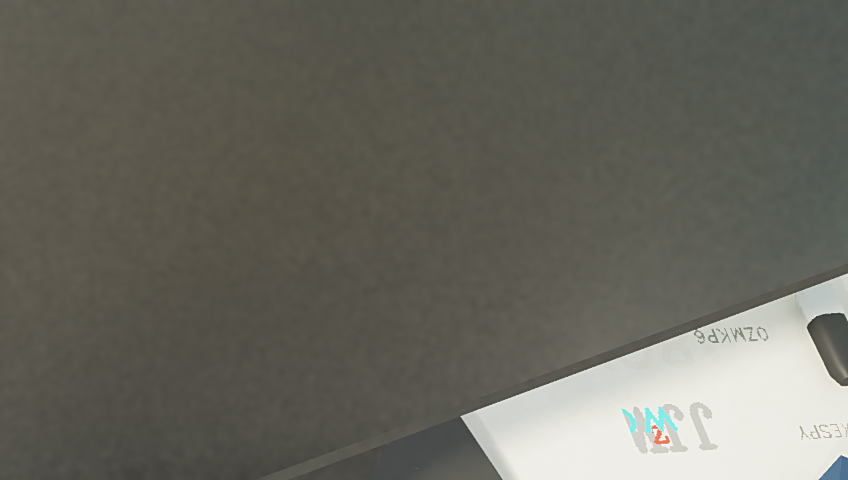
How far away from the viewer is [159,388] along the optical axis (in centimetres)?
76.4

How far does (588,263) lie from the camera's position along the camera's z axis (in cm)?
87.8

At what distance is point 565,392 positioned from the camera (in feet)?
3.570

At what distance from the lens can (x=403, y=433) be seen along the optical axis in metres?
0.915

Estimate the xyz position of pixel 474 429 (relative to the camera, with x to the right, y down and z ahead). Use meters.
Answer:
(0.020, 0.075, 1.058)

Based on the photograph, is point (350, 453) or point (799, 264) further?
point (799, 264)

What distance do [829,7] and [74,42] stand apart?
30.5 centimetres

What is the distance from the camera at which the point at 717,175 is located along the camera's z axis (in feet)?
2.880

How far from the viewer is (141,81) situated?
0.613 metres

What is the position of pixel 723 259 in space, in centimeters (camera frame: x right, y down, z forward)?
(10.7, 0.7, 95.2)

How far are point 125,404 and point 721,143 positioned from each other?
21.8 centimetres

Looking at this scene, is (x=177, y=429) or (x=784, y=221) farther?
(x=784, y=221)

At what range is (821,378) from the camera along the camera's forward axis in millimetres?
1149

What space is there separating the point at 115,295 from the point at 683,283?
1.000 feet

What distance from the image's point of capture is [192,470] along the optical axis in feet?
2.728

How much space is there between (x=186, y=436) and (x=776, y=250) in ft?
0.886

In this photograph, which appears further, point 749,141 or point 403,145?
point 749,141
